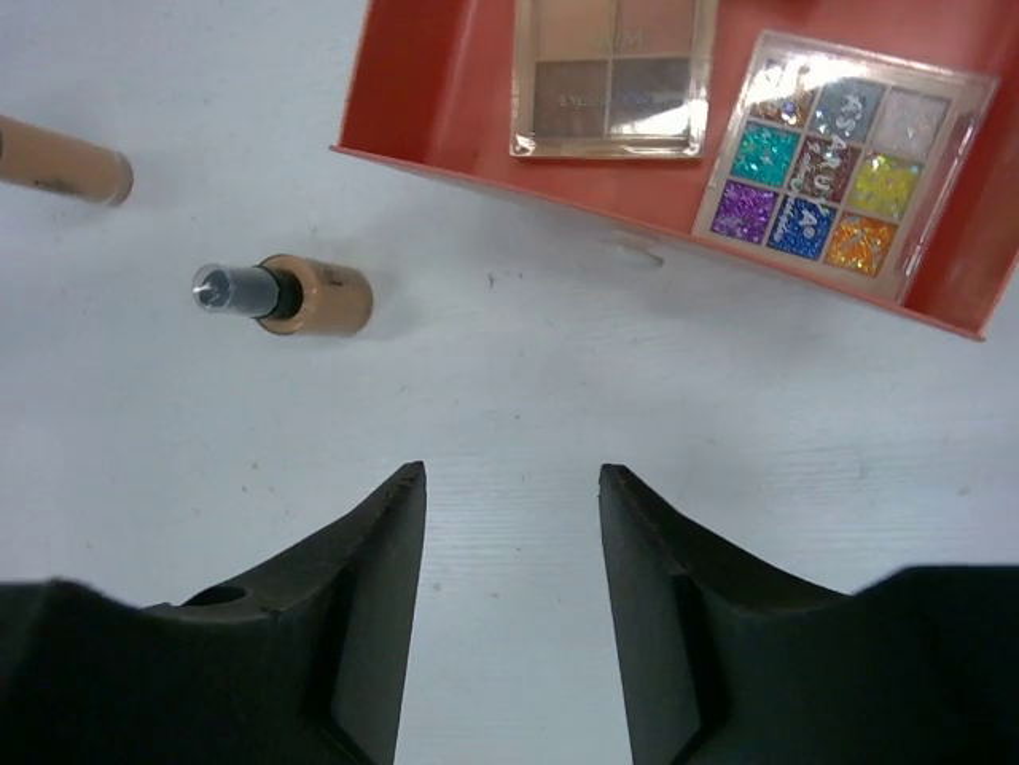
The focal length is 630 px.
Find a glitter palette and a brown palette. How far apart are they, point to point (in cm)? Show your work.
Glitter palette: pixel (847, 139), depth ≈ 20.4 cm
Brown palette: pixel (610, 83), depth ≈ 21.6 cm
Gap across the image ≈ 8.0 cm
Depth gap = 21.6 − 20.4 = 1.2 cm
Total distance = √(gap across the image² + depth gap²) = √(8.0² + 1.2²) = 8.1 cm
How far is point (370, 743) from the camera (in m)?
0.09
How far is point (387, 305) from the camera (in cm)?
32.2
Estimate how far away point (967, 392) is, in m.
0.26
